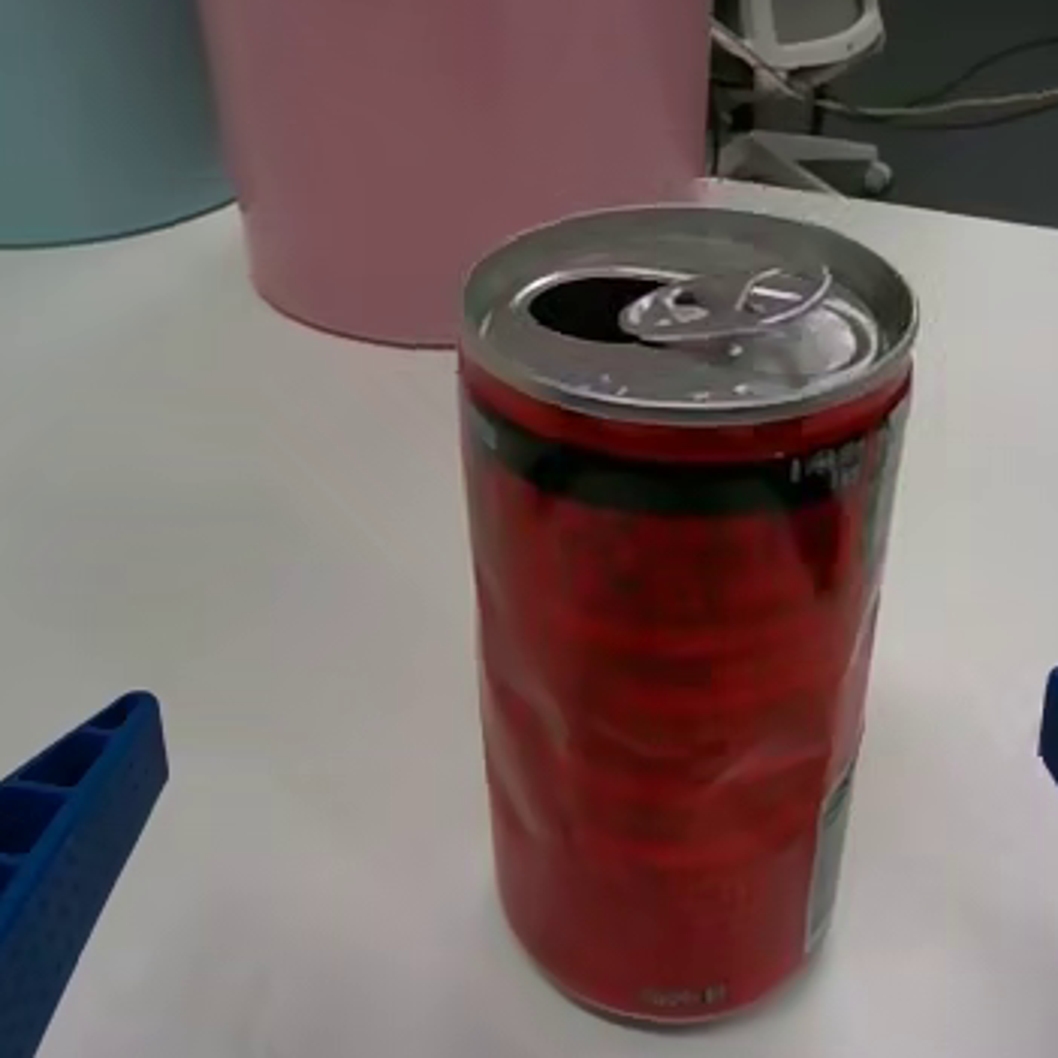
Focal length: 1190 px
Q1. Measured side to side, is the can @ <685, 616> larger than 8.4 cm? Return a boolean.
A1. False

